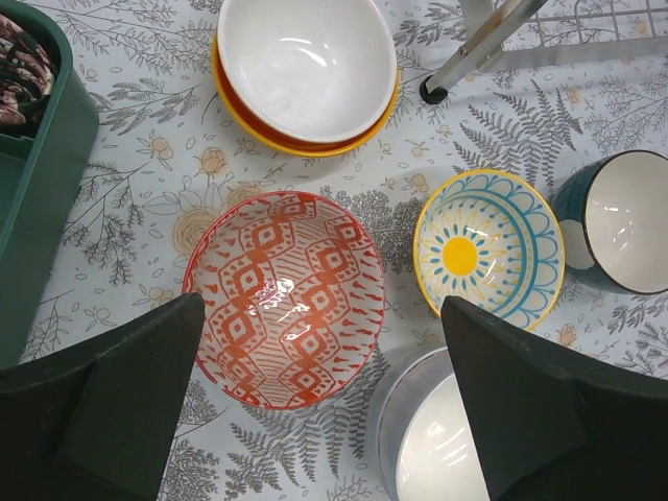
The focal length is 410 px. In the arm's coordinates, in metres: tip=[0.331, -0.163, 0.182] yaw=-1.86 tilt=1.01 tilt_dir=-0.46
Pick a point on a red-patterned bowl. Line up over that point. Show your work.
Red-patterned bowl: at (286, 270)
Spot straight below the gripper: (277, 302)
Gap right in the picture ~ 0.005 m
Gap up in the picture ~ 0.020 m
Picture right, in the arm's axes = (cos(yaw), sin(yaw)) = (cos(-1.86), sin(-1.86)) = (-0.285, -0.958)
Picture up, in the arm's axes = (-sin(yaw), cos(yaw)) = (0.958, -0.285)
Move = gap right * picture right + gap up * picture up = 0.005 * (-0.285, -0.958) + 0.020 * (0.958, -0.285) = (0.018, -0.010) m
New position = tip + move = (0.331, -0.163) + (0.018, -0.010) = (0.349, -0.173) m
Distance to move = sqrt(0.018**2 + (-0.010)**2) = 0.021 m
Lined up already (within 0.02 m)? 0.021 >= 0.02, so no
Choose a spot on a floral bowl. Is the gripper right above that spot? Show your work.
Floral bowl: at (487, 244)
Spot straight below the gripper: (277, 302)
Gap right in the picture ~ 0.175 m
Gap up in the picture ~ 0.047 m
Picture right, in the arm's axes = (cos(yaw), sin(yaw)) = (cos(-1.86), sin(-1.86)) = (-0.285, -0.958)
Picture up, in the arm's axes = (-sin(yaw), cos(yaw)) = (0.958, -0.285)
Move = gap right * picture right + gap up * picture up = 0.175 * (-0.285, -0.958) + 0.047 * (0.958, -0.285) = (-0.005, -0.181) m
New position = tip + move = (0.331, -0.163) + (-0.005, -0.181) = (0.326, -0.344) m
Distance to move = sqrt((-0.005)**2 + (-0.181)**2) = 0.181 m
Lined up (within 0.02 m)? 0.181 >= 0.02, so no
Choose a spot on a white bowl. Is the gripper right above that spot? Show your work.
White bowl: at (309, 65)
Spot straight below the gripper: (277, 302)
Gap right in the picture ~ 0.022 m
Gap up in the picture ~ 0.171 m
Picture right, in the arm's axes = (cos(yaw), sin(yaw)) = (cos(-1.86), sin(-1.86)) = (-0.285, -0.958)
Picture up, in the arm's axes = (-sin(yaw), cos(yaw)) = (0.958, -0.285)
Move = gap right * picture right + gap up * picture up = 0.022 * (-0.285, -0.958) + 0.171 * (0.958, -0.285) = (0.158, -0.070) m
New position = tip + move = (0.331, -0.163) + (0.158, -0.070) = (0.489, -0.233) m
Distance to move = sqrt(0.158**2 + (-0.070)**2) = 0.173 m
Lined up (within 0.02 m)? 0.173 >= 0.02, so no
